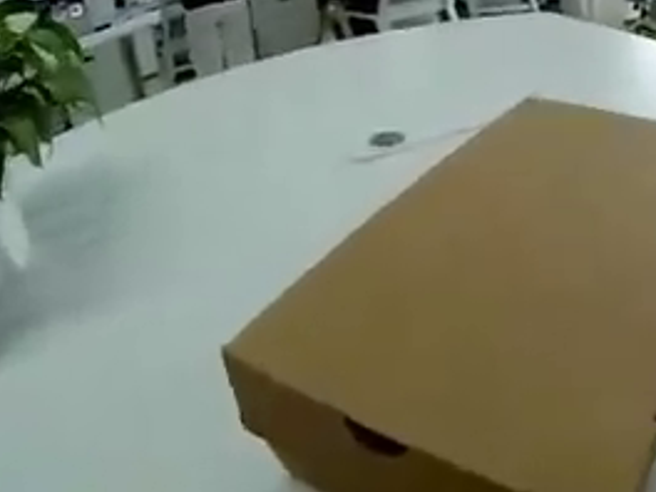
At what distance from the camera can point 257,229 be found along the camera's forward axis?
0.454 m

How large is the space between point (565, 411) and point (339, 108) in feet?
1.935

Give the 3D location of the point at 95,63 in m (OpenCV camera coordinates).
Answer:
(-1.416, -1.040, 2.715)

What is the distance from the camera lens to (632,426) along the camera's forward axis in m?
0.129

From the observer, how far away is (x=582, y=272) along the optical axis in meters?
0.190

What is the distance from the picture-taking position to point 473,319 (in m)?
0.183

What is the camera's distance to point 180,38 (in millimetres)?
2843

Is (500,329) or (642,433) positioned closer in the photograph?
(642,433)

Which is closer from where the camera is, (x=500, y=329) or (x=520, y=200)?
(x=500, y=329)

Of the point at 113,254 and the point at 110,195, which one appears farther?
the point at 110,195

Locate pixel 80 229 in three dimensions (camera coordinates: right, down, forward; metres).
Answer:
(-0.287, -0.025, 0.553)

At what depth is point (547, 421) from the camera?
140 millimetres

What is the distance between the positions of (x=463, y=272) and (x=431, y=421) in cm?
7.4

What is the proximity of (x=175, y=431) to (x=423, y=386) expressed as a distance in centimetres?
18.6

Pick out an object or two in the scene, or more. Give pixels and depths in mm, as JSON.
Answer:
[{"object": "closed brown cardboard shoe box", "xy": [498, 329], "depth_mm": 176}, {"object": "round white table", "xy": [137, 259], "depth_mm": 462}]

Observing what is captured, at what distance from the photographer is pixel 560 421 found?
0.138 m

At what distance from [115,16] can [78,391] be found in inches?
211.87

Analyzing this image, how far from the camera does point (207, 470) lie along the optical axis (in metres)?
0.260
